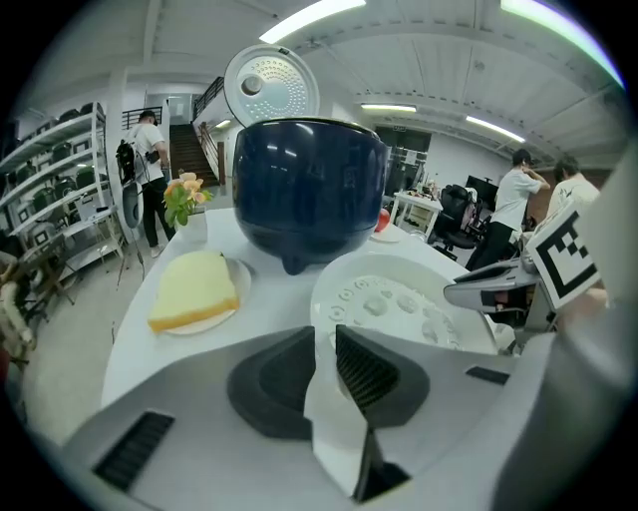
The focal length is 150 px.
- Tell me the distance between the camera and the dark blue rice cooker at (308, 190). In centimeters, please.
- About 17.7 cm from the camera.
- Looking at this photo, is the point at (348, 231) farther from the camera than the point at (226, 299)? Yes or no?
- Yes.
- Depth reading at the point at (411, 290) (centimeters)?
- I'd estimate 17.7 cm.
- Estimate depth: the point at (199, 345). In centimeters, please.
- Looks like 12.5 cm.
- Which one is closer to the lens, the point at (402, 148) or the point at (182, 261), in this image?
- The nearer one is the point at (182, 261).
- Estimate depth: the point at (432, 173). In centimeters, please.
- Maybe 353.3 cm.
